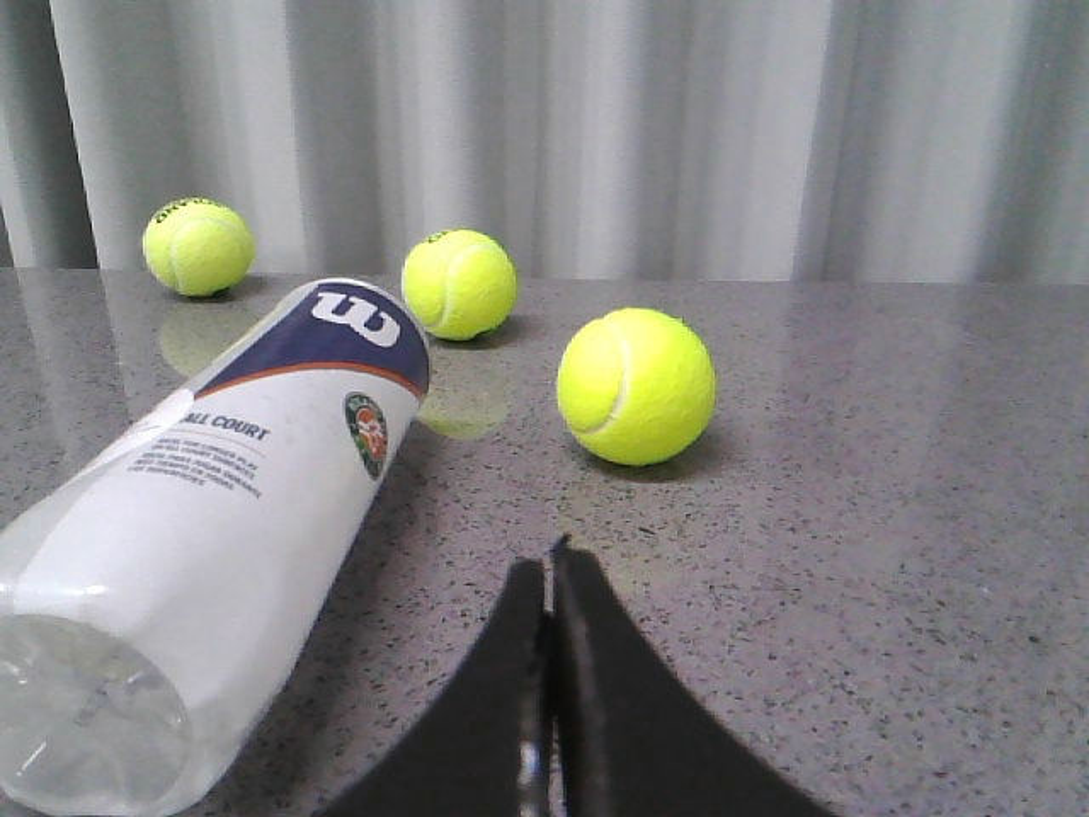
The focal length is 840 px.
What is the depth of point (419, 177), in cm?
65.0
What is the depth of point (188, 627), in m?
0.18
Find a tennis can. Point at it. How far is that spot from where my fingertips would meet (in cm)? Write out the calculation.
Where the fingertips would meet: at (560, 619), depth ~ 11.7 cm
Tennis can: at (240, 513), depth ~ 20.3 cm
Ahead = object depth - fingertip depth = 20.3 - 11.7 = 8.6 cm
Right of the fingertips ~ -7.5 cm
Down from the fingertips ~ -0.2 cm
Distance = sqrt(ahead**2 + right**2 + down**2) = sqrt(8.6**2 + (-7.5)**2 + (-0.2)**2) = 11.4 cm
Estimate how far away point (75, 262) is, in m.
0.68
